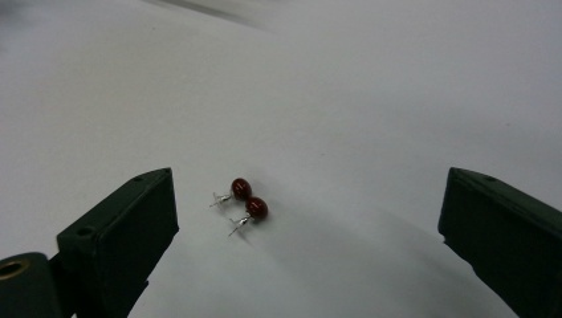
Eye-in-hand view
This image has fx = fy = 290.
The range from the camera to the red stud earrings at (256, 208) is 5.1 inches.
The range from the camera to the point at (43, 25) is 11.8 inches.
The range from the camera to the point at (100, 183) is 6.5 inches.
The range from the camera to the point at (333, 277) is 4.5 inches.
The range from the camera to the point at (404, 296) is 4.2 inches.
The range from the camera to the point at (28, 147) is 7.6 inches.
